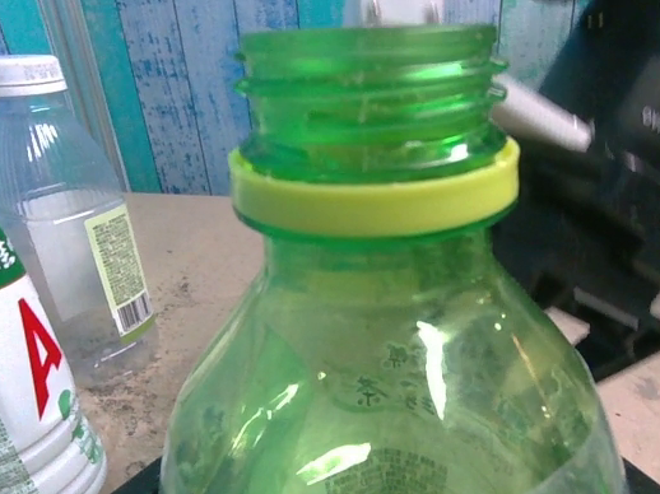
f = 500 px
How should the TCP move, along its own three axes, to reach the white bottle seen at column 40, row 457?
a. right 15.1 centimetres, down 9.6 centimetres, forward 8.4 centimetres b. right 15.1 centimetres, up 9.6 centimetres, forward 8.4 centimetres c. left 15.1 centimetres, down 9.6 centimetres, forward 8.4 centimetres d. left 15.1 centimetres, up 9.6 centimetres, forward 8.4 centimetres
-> c
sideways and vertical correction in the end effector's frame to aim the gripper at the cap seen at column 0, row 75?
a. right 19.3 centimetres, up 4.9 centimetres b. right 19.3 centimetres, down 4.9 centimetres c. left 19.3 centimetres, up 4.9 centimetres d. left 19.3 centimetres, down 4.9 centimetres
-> c
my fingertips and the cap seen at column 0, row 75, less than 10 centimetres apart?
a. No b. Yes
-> a
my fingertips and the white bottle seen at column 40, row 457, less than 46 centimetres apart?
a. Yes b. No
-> a
